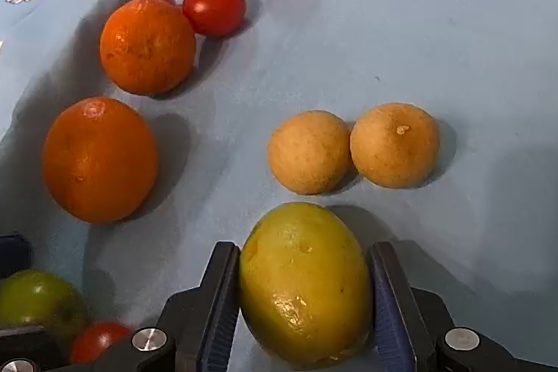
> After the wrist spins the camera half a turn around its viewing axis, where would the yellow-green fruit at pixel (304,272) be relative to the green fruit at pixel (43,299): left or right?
left
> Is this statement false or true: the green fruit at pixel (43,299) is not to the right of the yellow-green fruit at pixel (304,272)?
true
